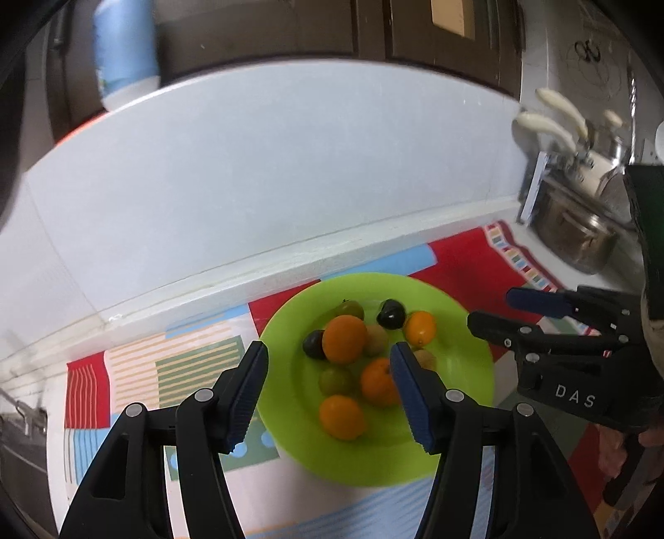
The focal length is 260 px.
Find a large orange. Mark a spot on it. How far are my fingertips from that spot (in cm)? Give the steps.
Where the fingertips would meet: pixel (328, 347), depth ≈ 13.1 cm
Large orange: pixel (345, 338), depth ≈ 19.3 cm
Forward = object depth - fingertip depth = 19.3 - 13.1 = 6.2 cm
Right of the fingertips ≈ 1.3 cm
Down from the fingertips ≈ 0.9 cm
Distance = √(forward² + right² + down²) = √(6.2² + 1.3² + 0.9²) = 6.4 cm
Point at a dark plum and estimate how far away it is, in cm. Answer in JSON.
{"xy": [313, 344], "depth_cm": 21.3}
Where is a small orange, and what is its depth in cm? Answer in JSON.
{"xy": [420, 328], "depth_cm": 21.3}
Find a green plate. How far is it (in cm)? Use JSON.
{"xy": [389, 456], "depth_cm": 15.1}
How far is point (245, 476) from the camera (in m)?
0.149
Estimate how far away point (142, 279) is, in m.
0.211
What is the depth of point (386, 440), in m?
0.166
